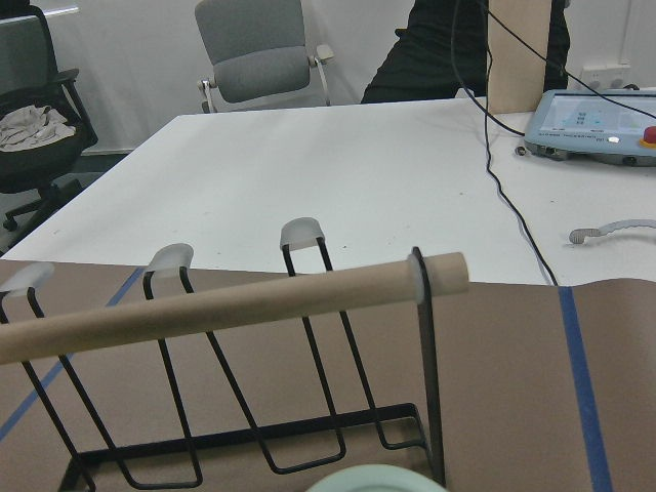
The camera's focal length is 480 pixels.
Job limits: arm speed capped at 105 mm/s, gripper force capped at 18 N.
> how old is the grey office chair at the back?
Can't tell the chair's age from a photo.
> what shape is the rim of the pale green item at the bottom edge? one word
Round
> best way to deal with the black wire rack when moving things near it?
Approach slowly, avoid snagging the wires.
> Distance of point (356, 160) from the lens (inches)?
33.4 inches.
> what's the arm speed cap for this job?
The arm speed is capped at 105 mm/s.
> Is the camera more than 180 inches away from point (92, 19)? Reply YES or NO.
NO.
